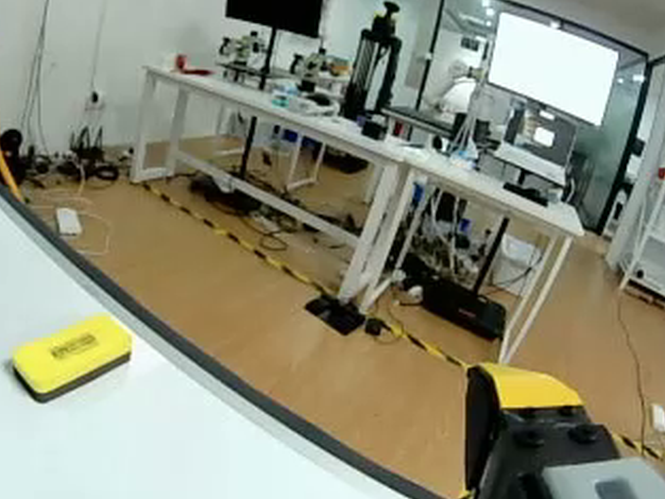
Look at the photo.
Is the surface at 279,238 more distant from the camera than 20 ft? True or false?

False.

Work out how far the surface at 158,257 is from the camera's viewpoint. I need it in feet.

6.4 ft.

Give the range difference of the surface at 347,81 relative to the surface at 230,255. I need it in feet.

6.6 ft.

